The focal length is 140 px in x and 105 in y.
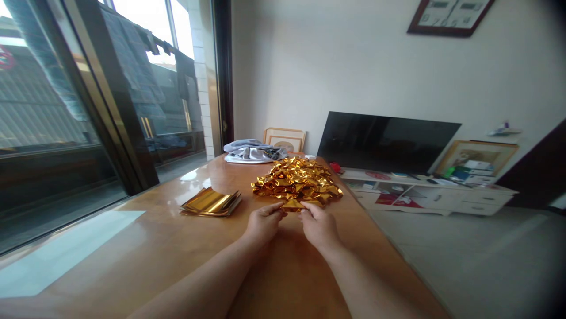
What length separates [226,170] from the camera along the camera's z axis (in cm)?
158.4

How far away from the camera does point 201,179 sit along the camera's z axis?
2566 mm

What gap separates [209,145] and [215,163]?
29.4 cm

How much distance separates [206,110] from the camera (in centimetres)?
135.2

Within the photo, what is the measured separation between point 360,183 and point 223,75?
6.306 ft

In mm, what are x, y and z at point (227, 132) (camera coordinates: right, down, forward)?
(-586, -418, 1442)

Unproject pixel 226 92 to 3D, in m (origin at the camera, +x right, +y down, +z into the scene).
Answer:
(-0.517, -0.838, 1.264)

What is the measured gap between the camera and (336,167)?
1475mm

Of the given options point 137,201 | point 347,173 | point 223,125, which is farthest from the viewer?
point 347,173

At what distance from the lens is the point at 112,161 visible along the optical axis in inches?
27.39

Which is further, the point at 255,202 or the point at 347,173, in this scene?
the point at 347,173

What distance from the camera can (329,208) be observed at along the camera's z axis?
0.532 m

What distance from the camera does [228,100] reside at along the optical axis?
4.258 ft

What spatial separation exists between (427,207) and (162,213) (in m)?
2.402

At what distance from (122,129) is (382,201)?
2.223 m

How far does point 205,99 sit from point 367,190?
202.8cm

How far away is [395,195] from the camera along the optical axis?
5.901 feet

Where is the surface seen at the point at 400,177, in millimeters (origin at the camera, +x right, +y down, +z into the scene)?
(1241, 202, 1511)

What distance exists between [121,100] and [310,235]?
2.981 ft

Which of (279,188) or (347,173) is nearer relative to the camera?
(279,188)

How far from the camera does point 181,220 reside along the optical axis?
390 mm

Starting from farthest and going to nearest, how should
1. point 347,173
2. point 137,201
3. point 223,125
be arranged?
point 347,173, point 223,125, point 137,201
